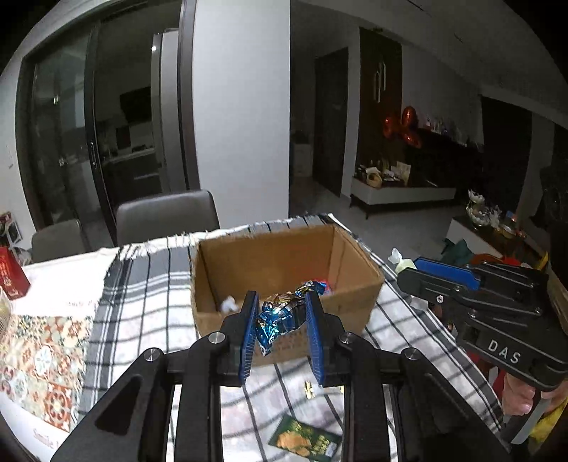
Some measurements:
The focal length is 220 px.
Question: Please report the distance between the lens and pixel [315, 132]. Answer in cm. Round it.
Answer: 316

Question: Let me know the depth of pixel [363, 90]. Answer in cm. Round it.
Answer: 187

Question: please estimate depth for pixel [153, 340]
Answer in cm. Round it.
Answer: 32

